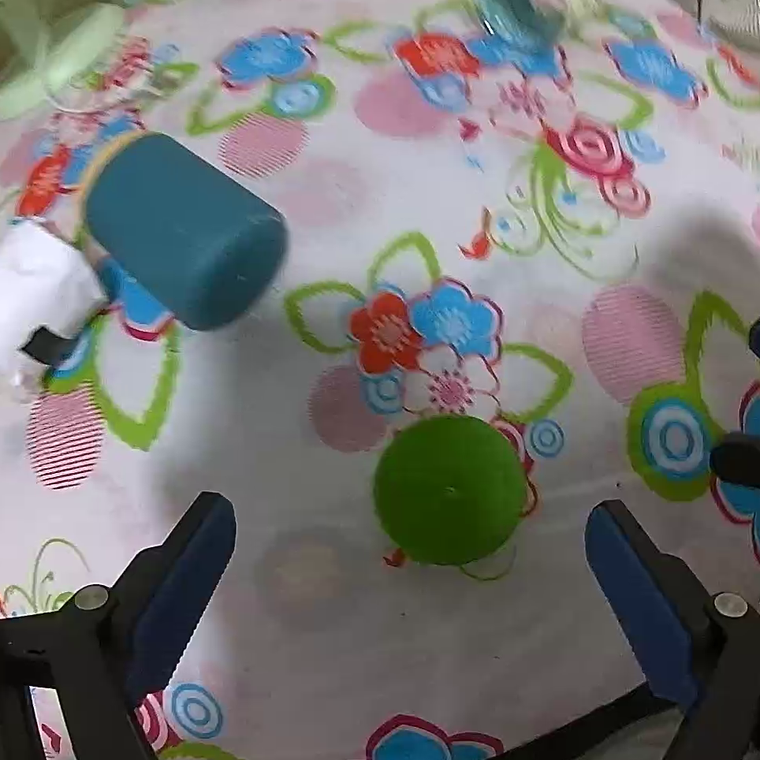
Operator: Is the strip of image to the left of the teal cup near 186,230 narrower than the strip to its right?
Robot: Yes
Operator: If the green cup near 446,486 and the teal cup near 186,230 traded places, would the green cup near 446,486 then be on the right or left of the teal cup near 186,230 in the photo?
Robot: Left
